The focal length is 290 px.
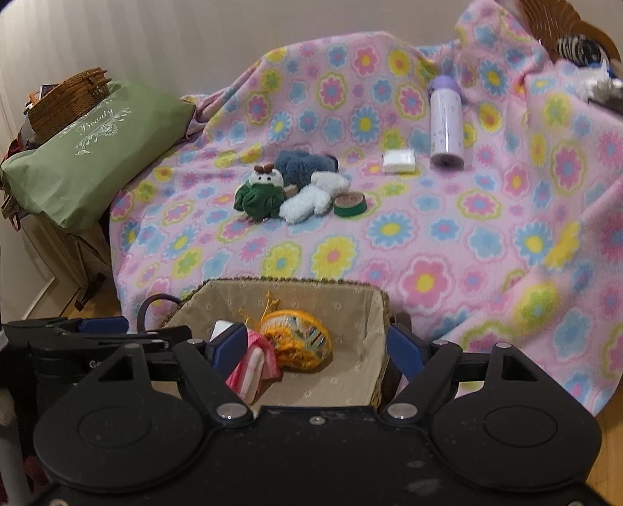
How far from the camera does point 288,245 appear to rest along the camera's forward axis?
1.223 ft

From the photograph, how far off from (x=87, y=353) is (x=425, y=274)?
1.009ft

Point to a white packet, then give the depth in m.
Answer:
(398, 161), 0.482 m

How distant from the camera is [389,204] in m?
0.414

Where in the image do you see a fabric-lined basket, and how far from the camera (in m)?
[366, 300], 0.302 m

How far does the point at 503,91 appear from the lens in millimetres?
391

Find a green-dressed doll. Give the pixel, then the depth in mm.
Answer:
(261, 194), 425 mm

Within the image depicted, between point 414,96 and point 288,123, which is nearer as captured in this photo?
point 414,96

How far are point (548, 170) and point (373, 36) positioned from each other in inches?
16.49

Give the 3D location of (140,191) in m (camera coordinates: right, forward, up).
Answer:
(-0.396, 0.548, 0.146)

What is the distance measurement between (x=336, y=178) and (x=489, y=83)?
35.0cm

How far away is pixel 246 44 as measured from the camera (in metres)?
0.551

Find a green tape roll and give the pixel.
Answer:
(351, 204)

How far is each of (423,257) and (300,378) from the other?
197mm

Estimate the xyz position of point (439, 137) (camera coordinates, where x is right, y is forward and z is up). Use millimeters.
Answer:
(209, 447, 208)

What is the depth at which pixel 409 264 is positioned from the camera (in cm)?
31.7

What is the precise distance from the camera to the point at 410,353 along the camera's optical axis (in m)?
0.101

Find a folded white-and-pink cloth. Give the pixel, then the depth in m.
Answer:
(252, 366), 0.270 m

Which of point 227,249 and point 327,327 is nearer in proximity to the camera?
point 327,327

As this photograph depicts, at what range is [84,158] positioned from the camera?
1.449ft

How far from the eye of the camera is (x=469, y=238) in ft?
1.050

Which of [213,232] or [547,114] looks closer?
[547,114]

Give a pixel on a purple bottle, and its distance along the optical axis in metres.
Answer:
(446, 124), 0.442 metres
